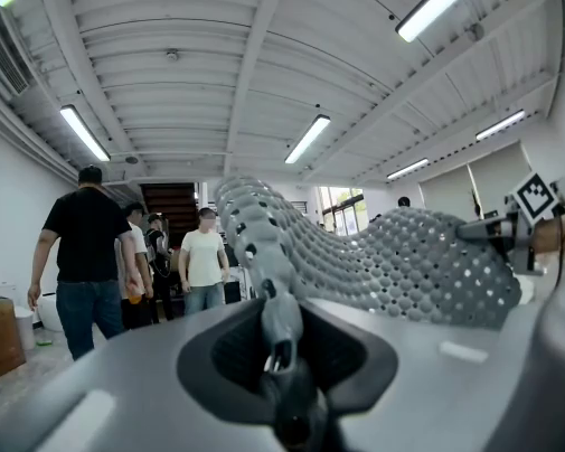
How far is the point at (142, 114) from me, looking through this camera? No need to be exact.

about 1.5 m

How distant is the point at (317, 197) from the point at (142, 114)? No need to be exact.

about 5.1 m

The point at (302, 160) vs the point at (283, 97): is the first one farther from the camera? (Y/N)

Y

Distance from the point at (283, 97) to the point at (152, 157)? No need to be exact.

about 2.5 m

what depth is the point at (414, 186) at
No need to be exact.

about 4.3 m

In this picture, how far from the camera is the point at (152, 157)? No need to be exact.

about 2.4 m

